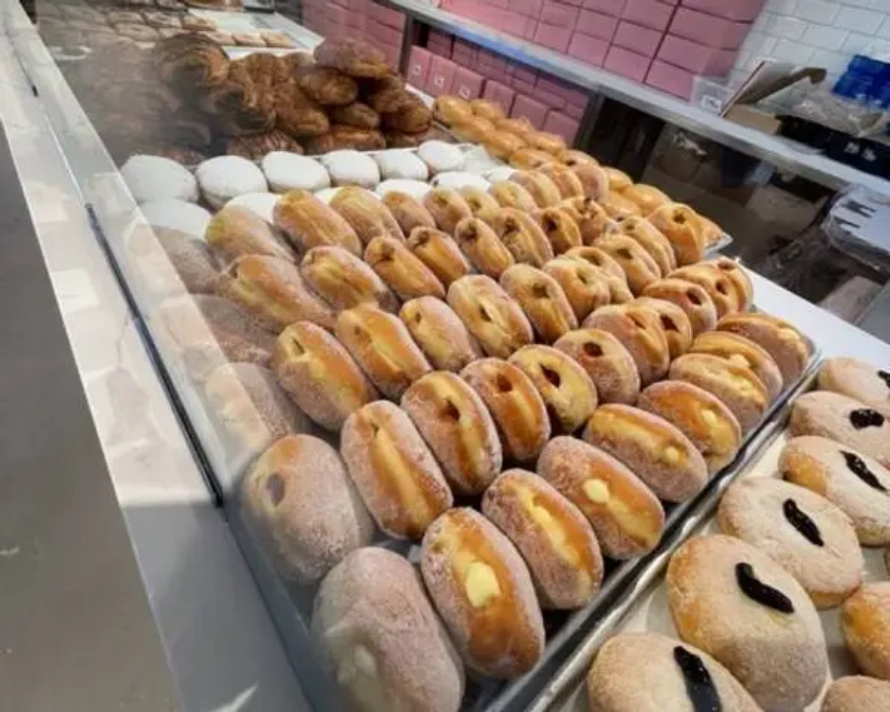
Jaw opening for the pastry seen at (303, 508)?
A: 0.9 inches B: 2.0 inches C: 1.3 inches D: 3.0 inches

D

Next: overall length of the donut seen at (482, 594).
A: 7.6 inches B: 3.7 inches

B

